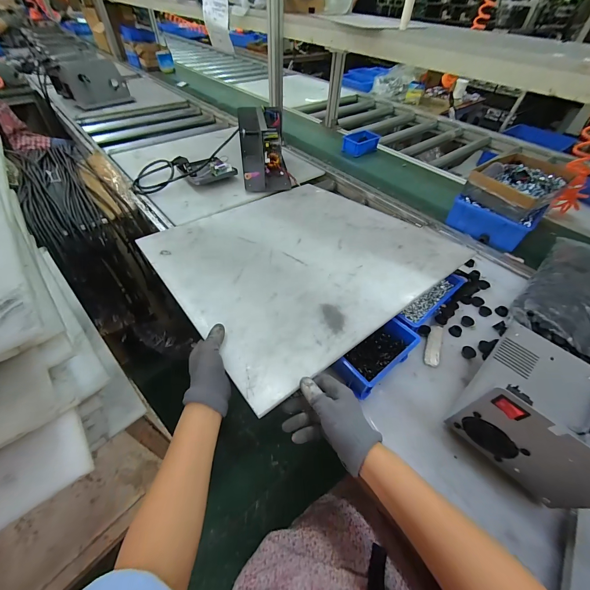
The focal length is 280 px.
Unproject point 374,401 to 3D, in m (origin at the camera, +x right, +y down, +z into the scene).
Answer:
(0.136, 0.184, 0.475)

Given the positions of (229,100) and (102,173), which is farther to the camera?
(229,100)

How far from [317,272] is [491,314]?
1.305 ft

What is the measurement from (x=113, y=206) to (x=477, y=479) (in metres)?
1.092

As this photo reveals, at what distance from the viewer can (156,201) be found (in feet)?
2.873

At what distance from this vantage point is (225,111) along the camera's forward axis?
4.962 feet

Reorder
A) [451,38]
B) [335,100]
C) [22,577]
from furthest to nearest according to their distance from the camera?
[335,100], [22,577], [451,38]

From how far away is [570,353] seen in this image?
52.0 centimetres

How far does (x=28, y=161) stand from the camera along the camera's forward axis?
38.46 inches

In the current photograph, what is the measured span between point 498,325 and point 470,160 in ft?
6.414

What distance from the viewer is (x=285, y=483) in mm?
1018

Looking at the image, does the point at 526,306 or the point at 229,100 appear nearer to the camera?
the point at 526,306

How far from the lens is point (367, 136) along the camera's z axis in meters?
1.162

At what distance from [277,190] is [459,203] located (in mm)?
548

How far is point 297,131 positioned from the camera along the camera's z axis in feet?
4.245

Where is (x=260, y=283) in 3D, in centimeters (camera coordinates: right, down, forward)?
(-7.2, -2.3, 56.7)

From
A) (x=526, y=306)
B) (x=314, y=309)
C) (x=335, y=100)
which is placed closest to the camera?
(x=314, y=309)

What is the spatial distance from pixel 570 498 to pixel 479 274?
0.477 m

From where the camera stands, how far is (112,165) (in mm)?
1035

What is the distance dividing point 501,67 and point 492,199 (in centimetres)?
28.0

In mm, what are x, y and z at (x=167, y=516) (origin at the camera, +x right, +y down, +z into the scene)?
(-145, 250, 312)

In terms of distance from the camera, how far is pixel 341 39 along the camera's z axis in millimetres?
815

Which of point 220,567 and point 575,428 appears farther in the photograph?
point 220,567
